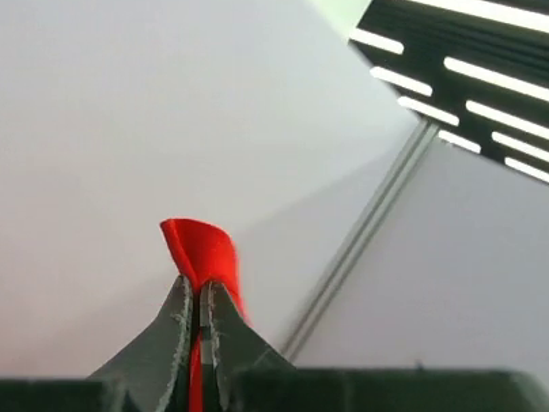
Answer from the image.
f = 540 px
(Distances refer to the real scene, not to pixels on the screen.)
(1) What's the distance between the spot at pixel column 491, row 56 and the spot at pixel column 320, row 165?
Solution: Approx. 114.8 inches.
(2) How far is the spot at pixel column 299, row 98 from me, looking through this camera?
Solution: Approx. 29.3 inches.
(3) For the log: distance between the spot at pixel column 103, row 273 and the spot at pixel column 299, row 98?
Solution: Approx. 13.8 inches.
